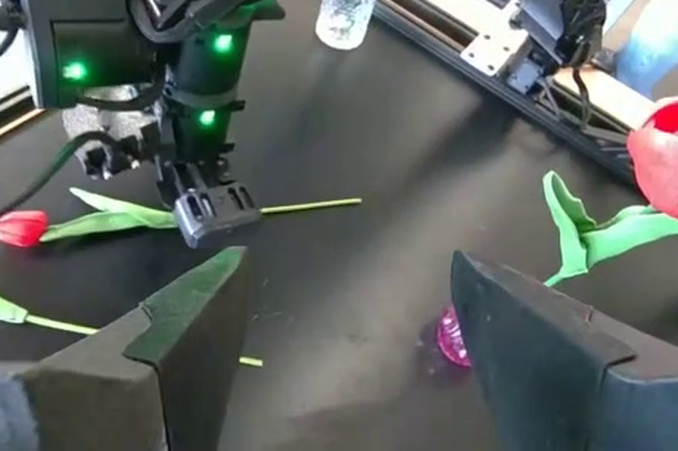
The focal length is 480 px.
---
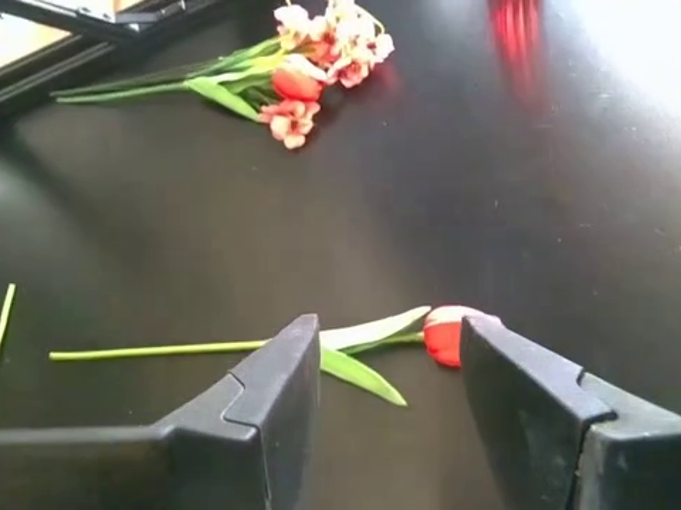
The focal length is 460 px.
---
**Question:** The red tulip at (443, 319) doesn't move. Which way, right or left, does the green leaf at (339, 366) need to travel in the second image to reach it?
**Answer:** right

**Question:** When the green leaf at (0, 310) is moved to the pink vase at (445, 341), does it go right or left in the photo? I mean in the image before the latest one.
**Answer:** right

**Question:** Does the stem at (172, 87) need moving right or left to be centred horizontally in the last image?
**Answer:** right

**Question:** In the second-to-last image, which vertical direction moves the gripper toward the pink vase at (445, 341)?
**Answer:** down

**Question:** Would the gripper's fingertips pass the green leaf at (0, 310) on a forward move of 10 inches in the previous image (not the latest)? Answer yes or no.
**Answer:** Yes.

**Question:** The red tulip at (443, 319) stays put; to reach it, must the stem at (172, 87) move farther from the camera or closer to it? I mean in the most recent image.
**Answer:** closer

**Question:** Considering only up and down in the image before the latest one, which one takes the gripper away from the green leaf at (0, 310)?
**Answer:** up

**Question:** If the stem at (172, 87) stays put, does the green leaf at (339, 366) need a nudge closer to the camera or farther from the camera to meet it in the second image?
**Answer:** farther

